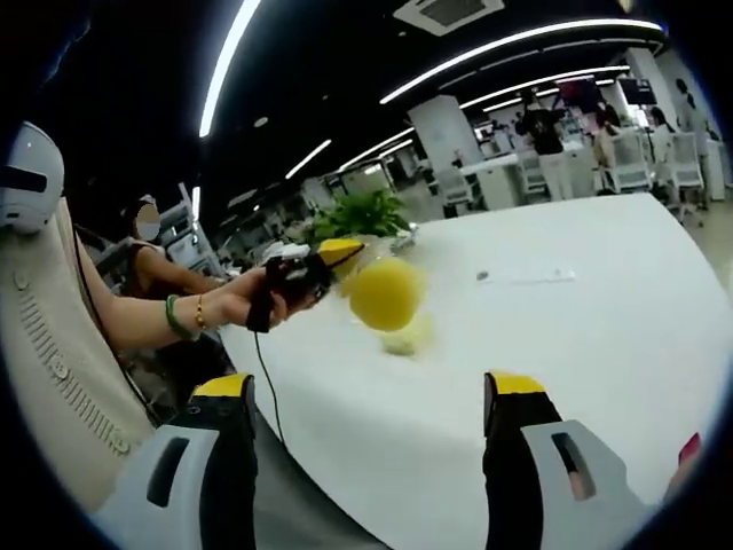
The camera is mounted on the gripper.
[request] depth from camera for the yellow silicone block at (384, 293)
1) 17 in
2) 9 in
[reply] 2
[request] Compared to the spot at (242, 384), how much farther from the lens is the spot at (383, 170)?
1) 330 in
2) 208 in
3) 524 in
[reply] 2
[request] At what distance from the camera does the spot at (443, 78) appear?
1) 294 in
2) 149 in
3) 578 in
4) 1139 in
[reply] 2
